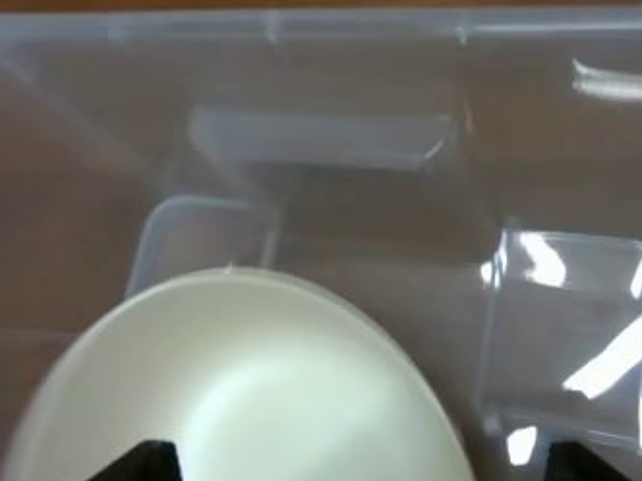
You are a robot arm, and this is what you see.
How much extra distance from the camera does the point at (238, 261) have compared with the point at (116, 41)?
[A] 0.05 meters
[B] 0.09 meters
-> [B] 0.09 meters
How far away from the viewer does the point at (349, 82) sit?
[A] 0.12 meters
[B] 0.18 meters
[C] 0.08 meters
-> [B] 0.18 meters
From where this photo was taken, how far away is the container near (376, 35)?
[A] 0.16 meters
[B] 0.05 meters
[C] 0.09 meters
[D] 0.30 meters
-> [A] 0.16 meters
